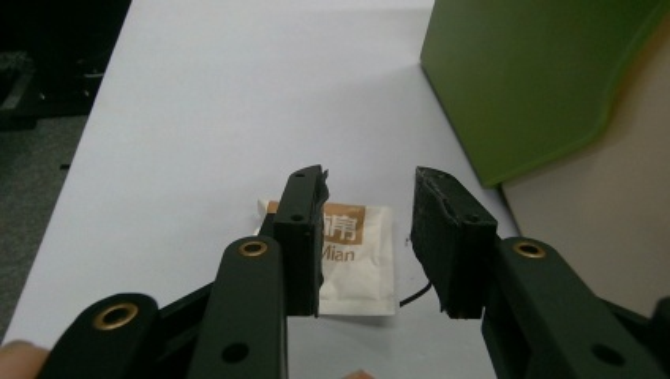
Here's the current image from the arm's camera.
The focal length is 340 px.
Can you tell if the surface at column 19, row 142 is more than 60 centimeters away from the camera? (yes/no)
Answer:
yes
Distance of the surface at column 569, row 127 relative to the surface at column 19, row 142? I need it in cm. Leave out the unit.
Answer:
137.0
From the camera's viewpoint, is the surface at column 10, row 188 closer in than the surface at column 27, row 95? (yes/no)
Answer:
yes
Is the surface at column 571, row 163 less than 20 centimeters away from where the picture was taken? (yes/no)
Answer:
yes
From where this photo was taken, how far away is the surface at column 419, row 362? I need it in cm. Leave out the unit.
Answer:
12.7
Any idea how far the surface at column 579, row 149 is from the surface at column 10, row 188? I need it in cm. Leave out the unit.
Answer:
124.4
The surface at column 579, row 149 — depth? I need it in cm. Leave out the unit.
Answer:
11.9
